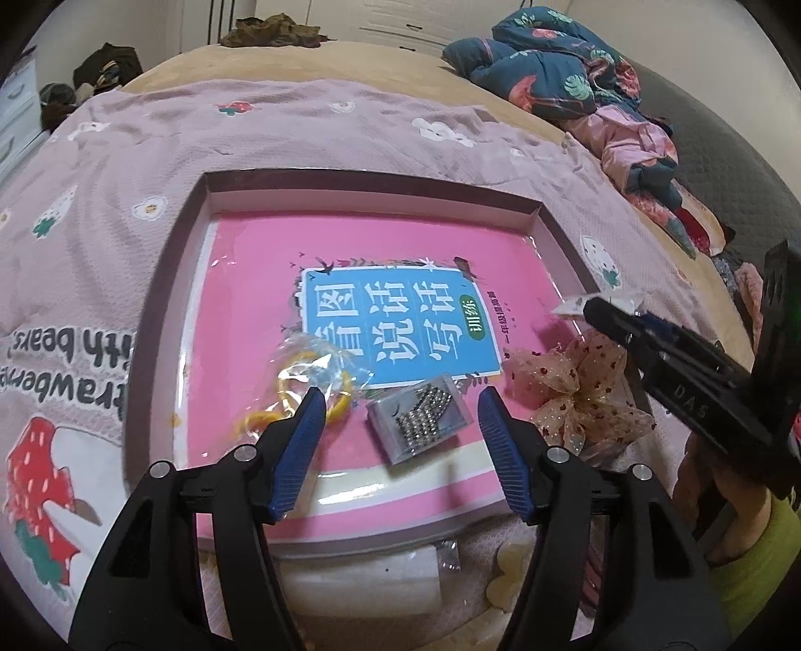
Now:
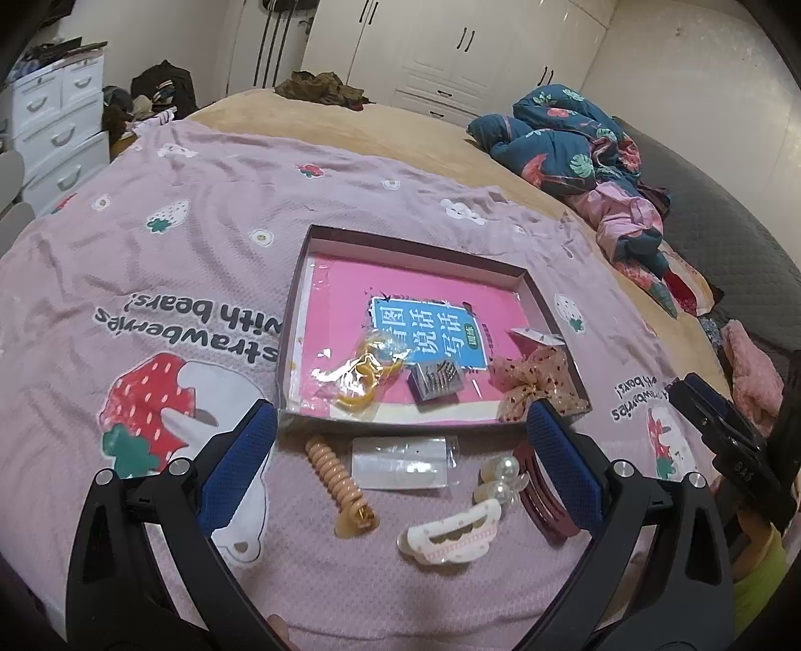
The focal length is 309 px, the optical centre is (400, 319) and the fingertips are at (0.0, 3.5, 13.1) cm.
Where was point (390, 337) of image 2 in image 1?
[328, 347]
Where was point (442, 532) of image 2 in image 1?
out of view
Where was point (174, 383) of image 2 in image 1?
[49, 461]
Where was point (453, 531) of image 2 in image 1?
out of view
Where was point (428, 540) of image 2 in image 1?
out of view
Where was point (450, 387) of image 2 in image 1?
[440, 429]
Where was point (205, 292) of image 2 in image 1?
[71, 313]
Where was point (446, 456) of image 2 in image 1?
[437, 575]
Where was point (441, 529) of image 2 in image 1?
out of view
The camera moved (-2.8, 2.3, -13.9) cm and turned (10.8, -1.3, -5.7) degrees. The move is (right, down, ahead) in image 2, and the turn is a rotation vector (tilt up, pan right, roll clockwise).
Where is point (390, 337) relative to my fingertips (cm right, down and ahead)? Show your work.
Same point in image 1: (328, 347)
Lens distortion: small
Corrected for the turn = (328, 347) rotated by (-10.8, 1.3, 5.7) degrees = (328, 400)
Shift in y = 400 − 337 = 63 px
Pixels from centre = 400 − 319 = 81 px
Depth = (focal length × move down − pixels from centre × move ahead) / shift = (309 × 2.3 − 81 × (-13.9)) / 63 = (710.7 − (-1125.9)) / 63 = 1836.6 / 63 = 29.2 cm
Right of the camera = (x − centre x) × depth / focal length = (390 − 400) × 29.2 / 309 = -0.9 cm
Down from the camera = (y − centre y) × depth / focal length = (337 − 319) × 29.2 / 309 = 1.7 cm
From the fingertips = (right, down, depth) − fingertips = (-0.9, 1.7, 29.2) − (0.0, 3.5, 13.1) = (-0.9, -1.8, 16.1) cm
If I closed now, would that point be between the fingertips? no
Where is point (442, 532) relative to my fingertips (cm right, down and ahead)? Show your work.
Same point in image 1: out of view, so can't triangulate
Depth by eye ≈ 17.0 cm
Right of the camera ≈ 2.8 cm
Down from the camera ≈ 14.3 cm
From the fingertips = (right, down, depth) − fingertips = (2.8, 14.3, 17.0) − (0.0, 3.5, 13.1) = (2.8, 10.8, 3.9) cm
If I closed now, would that point be between the fingertips? no
